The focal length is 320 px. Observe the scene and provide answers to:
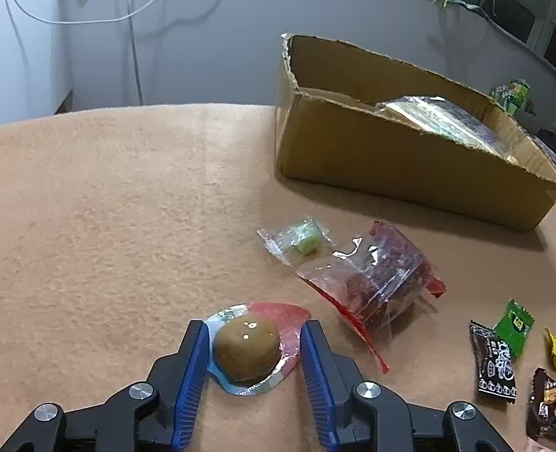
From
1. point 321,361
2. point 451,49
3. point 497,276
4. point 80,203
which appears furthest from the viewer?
point 451,49

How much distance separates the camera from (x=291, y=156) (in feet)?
0.654

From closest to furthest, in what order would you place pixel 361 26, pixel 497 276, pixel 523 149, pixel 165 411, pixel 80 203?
1. pixel 165 411
2. pixel 80 203
3. pixel 497 276
4. pixel 523 149
5. pixel 361 26

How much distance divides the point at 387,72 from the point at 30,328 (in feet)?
1.207

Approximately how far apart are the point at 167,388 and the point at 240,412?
0.151ft

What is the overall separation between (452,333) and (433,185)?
0.101 meters

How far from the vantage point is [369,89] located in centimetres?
32.0

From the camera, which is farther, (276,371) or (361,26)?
(361,26)

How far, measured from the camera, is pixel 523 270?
0.206 metres

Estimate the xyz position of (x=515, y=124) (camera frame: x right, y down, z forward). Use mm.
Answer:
(265, -116, 275)

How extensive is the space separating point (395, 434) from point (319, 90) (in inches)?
12.65

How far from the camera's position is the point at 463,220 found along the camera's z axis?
0.753 feet

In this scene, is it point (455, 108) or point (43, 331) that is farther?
point (455, 108)

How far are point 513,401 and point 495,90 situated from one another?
984 mm

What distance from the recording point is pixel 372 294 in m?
0.125

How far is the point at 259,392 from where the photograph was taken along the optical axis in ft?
0.383

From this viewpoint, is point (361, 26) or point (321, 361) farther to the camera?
point (361, 26)

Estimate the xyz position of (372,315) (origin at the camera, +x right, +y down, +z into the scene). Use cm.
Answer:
(3.8, 3.5, 12.3)

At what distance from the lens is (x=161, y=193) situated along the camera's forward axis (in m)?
0.184

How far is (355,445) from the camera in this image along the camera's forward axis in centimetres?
6.3

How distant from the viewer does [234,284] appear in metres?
0.151

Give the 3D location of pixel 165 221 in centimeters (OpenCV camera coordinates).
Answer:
(-6.1, -0.3, 16.9)

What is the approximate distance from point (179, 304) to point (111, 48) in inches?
24.53
